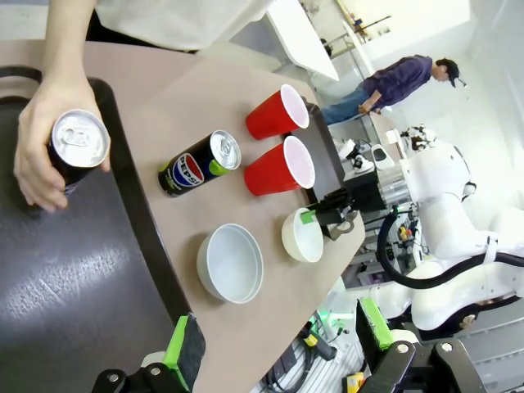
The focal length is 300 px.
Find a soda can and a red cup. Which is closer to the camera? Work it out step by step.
Soda can: at (215, 155), depth ≈ 32.5 cm
Red cup: at (282, 114), depth ≈ 56.3 cm
Depths: 32.5 < 56.3
Closer: soda can
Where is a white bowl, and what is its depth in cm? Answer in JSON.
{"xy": [230, 264], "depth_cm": 46.1}
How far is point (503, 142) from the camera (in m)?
3.291
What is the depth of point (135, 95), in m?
0.401
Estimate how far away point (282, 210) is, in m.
0.659
